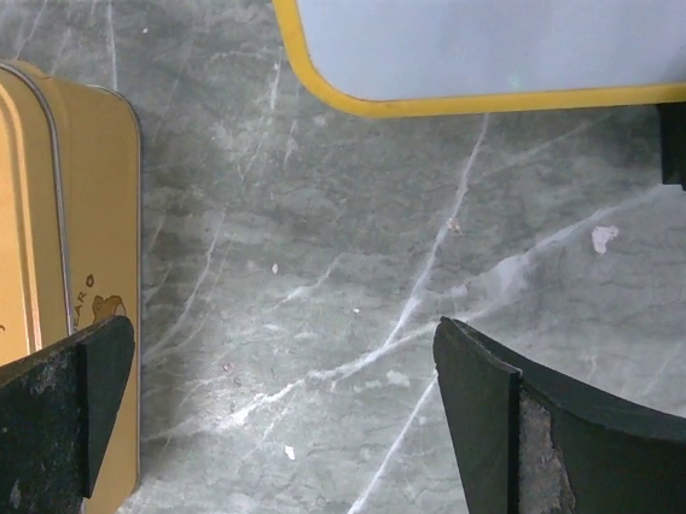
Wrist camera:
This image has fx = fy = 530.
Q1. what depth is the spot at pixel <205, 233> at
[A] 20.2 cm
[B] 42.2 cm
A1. A

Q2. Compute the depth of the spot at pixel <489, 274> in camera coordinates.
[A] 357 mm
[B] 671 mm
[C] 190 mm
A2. C

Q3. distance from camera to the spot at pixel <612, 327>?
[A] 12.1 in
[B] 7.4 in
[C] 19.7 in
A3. B

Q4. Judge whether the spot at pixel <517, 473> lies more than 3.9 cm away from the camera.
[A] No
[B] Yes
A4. B

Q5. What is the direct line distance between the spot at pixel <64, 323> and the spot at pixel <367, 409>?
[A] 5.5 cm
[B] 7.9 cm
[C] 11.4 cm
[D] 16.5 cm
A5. C

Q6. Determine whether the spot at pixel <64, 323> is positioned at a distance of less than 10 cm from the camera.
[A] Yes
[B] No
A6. B

